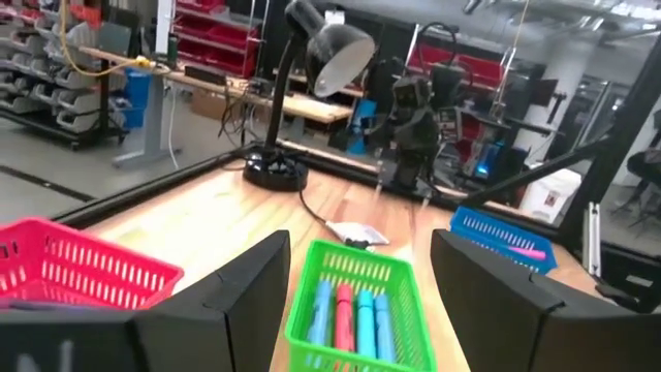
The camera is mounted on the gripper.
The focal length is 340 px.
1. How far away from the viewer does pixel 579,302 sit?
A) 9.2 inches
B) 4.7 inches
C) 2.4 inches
C
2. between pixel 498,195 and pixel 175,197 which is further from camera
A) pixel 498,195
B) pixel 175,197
A
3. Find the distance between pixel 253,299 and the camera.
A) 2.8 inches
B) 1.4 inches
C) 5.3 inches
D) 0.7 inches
A
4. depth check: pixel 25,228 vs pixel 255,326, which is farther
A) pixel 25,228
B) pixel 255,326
A
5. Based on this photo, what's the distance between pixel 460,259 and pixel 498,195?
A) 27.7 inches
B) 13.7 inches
A
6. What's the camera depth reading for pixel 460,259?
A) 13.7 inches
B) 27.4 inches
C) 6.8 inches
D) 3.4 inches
D
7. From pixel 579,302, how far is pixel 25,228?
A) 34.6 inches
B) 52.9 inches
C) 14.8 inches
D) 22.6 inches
C
